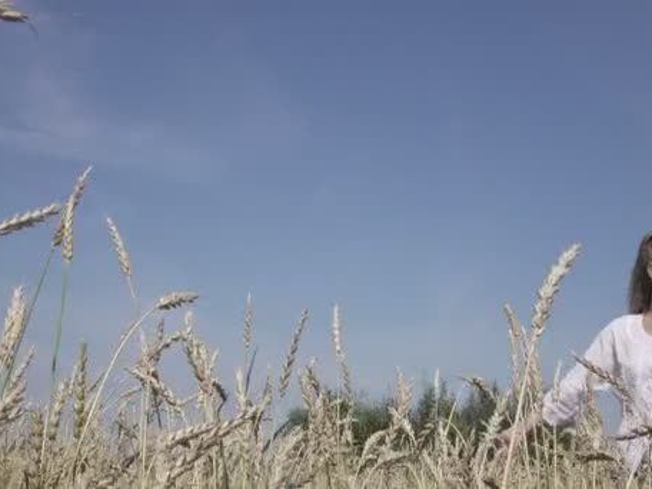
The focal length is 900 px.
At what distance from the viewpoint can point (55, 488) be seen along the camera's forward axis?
209cm

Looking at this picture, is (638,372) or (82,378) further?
(638,372)

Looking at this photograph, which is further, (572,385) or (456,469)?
(572,385)

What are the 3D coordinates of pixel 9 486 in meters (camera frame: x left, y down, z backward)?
(0.95, 0.73, -2.73)

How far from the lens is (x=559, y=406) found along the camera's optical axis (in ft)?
17.4

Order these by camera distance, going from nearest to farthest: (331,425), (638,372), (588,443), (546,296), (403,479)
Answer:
(546,296) → (331,425) → (588,443) → (403,479) → (638,372)

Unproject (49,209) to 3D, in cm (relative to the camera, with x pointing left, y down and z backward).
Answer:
(59, -7, -192)

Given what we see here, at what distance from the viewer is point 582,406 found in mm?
3155

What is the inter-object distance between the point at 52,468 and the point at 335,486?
1.01 m

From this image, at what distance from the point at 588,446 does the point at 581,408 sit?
41 centimetres

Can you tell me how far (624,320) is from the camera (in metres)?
5.87

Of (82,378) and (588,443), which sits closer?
(82,378)

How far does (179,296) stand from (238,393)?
0.58 meters

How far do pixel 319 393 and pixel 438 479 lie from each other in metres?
0.48

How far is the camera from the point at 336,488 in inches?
117

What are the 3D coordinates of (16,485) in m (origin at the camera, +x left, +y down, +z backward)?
(1.04, 0.81, -3.05)

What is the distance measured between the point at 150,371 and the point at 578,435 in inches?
66.6

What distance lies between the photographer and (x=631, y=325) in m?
5.82

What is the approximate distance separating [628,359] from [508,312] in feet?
12.5

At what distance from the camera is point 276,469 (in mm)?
1220

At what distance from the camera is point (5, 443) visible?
3.69 m

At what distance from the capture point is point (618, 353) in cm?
574

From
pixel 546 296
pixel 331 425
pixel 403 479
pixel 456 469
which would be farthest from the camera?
pixel 403 479
